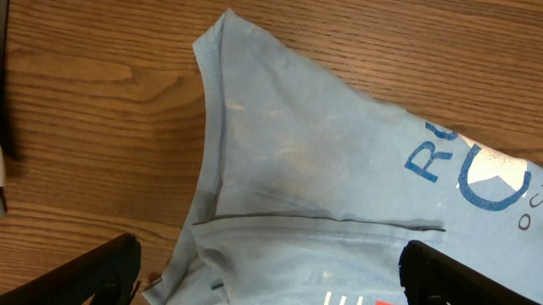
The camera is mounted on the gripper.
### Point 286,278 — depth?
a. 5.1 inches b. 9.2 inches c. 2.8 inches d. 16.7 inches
b

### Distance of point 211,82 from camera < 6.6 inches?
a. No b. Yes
a

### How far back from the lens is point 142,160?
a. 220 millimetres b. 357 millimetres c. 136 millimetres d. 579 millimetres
a

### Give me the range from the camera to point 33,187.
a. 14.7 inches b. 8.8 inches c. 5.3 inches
b

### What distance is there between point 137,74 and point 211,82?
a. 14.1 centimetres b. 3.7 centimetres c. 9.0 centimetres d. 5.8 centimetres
d

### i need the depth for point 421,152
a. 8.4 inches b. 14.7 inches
a

